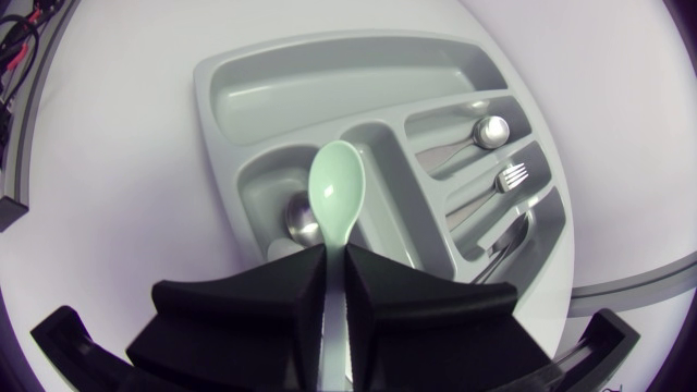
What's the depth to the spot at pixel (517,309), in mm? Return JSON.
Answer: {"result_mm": 153}
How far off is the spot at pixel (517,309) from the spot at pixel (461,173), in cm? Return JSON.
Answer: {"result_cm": 13.8}
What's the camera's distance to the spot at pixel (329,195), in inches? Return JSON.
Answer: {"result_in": 4.0}
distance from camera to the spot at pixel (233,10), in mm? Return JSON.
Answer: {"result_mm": 213}
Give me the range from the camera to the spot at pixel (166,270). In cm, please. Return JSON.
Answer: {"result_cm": 12.8}
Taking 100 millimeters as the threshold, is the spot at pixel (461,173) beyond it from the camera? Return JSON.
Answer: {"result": true}
